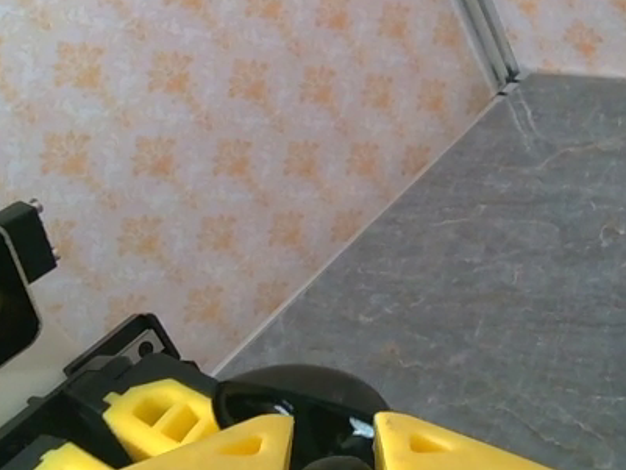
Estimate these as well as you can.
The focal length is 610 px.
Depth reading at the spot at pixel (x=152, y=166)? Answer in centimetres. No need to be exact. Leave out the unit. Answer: 70
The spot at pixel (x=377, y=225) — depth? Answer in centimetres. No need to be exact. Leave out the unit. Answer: 76
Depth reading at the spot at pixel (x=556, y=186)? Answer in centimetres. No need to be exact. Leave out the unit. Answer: 64
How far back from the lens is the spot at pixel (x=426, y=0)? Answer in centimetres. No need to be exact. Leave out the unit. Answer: 82
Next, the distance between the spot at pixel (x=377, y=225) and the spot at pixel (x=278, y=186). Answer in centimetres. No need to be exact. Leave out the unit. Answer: 14
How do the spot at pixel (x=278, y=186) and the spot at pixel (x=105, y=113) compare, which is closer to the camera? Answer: spot at pixel (x=105, y=113)
